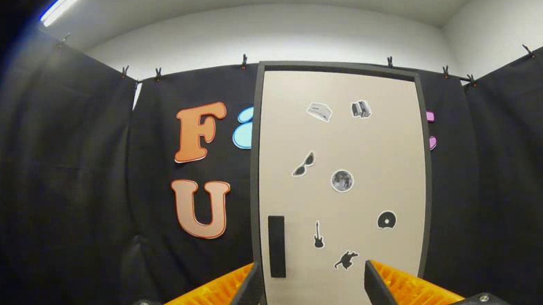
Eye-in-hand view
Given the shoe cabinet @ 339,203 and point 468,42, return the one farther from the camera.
Point 468,42
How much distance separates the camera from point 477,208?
~28.3 inches
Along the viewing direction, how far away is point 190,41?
~56.2 inches
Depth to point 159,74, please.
~46.5 inches
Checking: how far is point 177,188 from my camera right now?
~38.4 inches
